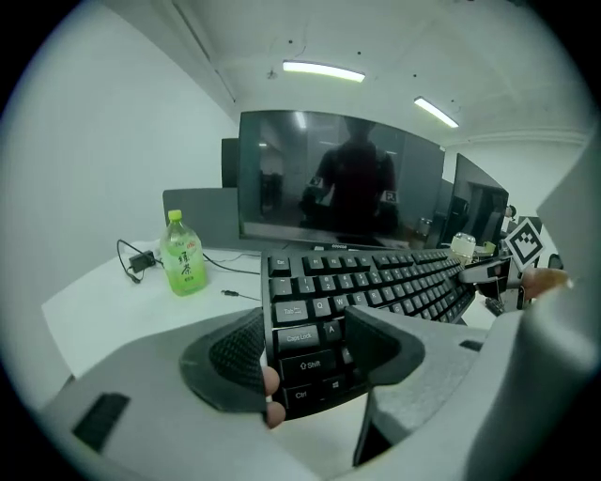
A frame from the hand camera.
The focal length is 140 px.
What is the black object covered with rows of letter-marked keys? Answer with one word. Keyboard
Is the spot at [170, 242] at less than 0.5 m from the camera? Return a boolean. true
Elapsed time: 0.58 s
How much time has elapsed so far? The elapsed time is 0.58 s.
Which one is farther, camera-wise: the spot at [324, 152] or the green drink bottle at [185, 256]? Between the green drink bottle at [185, 256] and the spot at [324, 152], the one that lies farther from the camera is the spot at [324, 152].
how far away is the spot at [227, 309] from the camera in this shot
Report lengths in m. The spot at [227, 309] is at a depth of 0.284 m.
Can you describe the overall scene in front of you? You are looking through a wide fisheye view at a white desk in a bright room with ceiling lights. A black keyboard is raised close to your gripper's dark fingers, with a dark monitor behind it that shows a person's reflection. A drink bottle and some black cables are on the desk to the left, and another screen and gripper equipment are on the right.
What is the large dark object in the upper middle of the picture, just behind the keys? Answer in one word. Monitor
